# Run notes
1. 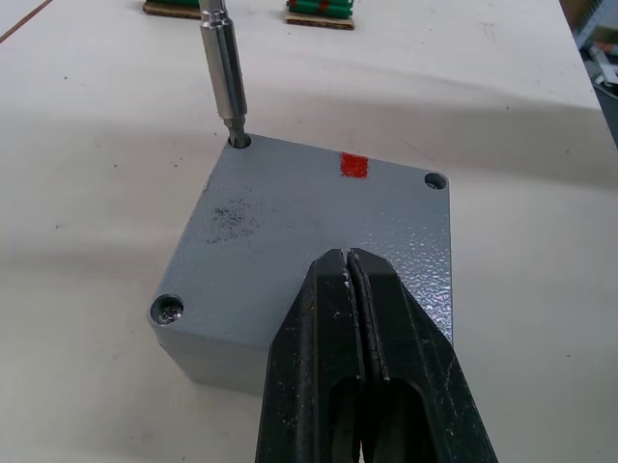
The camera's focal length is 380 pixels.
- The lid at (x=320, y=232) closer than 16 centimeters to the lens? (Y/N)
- Y
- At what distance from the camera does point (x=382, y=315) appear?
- approximately 6.8 centimeters
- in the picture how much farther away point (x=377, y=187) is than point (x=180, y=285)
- approximately 2.7 centimeters
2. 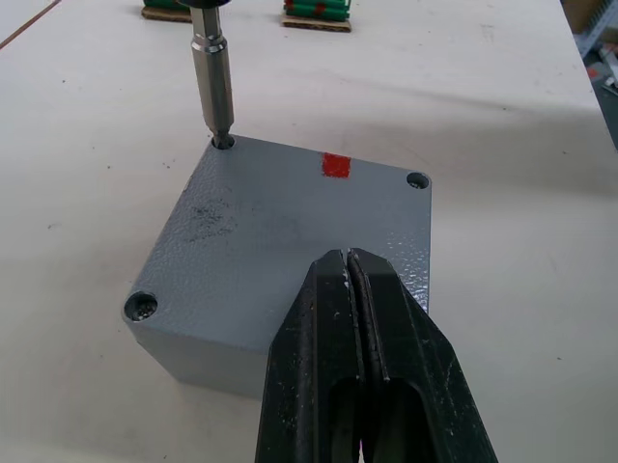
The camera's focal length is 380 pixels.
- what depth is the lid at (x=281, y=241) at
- approximately 10.7 centimeters
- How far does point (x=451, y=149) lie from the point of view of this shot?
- approximately 21.7 centimeters
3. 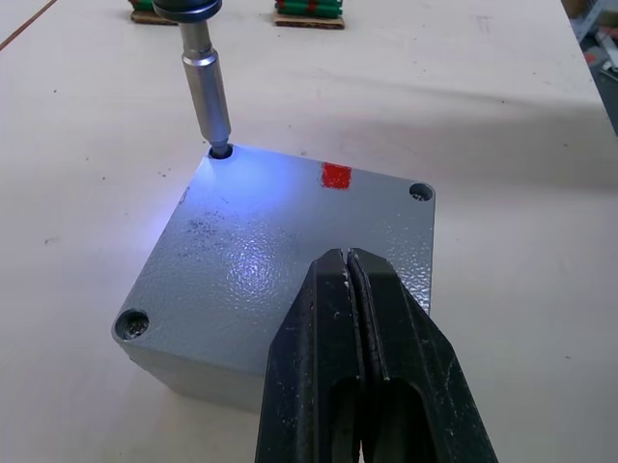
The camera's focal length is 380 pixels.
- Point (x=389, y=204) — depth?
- approximately 11.8 centimeters
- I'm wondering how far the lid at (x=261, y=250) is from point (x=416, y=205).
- approximately 5.1 centimeters
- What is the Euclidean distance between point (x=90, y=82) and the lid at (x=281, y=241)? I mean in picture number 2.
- approximately 18.2 centimeters
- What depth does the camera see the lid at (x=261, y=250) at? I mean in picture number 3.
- approximately 10.5 centimeters
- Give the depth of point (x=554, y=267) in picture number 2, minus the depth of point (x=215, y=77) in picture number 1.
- 6.7 centimeters
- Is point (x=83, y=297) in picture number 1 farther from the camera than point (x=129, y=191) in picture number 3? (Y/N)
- N
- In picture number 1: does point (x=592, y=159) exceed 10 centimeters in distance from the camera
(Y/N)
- Y
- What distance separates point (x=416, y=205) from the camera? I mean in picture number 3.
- approximately 11.9 centimeters
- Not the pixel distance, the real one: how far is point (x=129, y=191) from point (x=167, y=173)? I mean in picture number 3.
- approximately 1.9 centimeters
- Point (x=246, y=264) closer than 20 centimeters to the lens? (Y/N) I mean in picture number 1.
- Y
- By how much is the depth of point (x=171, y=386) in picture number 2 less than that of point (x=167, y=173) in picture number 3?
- 5.4 centimeters
